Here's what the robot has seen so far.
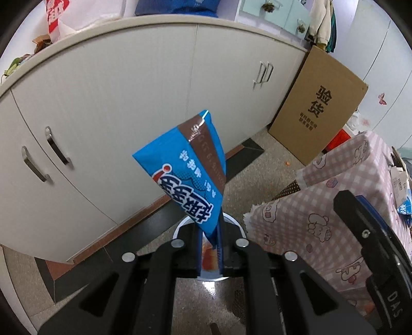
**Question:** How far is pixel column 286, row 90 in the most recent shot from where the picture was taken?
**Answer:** 0.891m

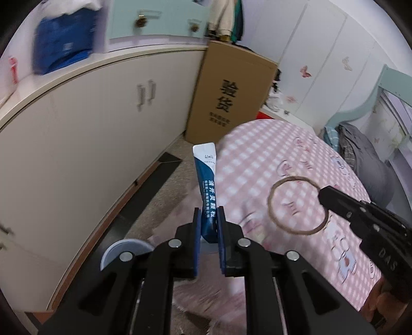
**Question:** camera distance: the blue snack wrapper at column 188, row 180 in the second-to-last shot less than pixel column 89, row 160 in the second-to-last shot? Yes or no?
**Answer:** yes

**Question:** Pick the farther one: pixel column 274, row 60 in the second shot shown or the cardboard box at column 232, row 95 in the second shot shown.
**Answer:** pixel column 274, row 60 in the second shot shown

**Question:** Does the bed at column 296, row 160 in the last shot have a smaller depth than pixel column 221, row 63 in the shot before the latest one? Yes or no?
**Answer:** yes

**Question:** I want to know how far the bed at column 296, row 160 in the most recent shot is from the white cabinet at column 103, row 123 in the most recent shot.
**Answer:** 0.582m

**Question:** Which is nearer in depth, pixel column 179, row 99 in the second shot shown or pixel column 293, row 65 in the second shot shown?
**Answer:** pixel column 179, row 99 in the second shot shown

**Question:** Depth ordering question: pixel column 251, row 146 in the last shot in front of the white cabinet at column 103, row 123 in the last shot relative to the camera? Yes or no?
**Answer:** yes

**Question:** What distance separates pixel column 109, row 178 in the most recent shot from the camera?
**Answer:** 0.622m

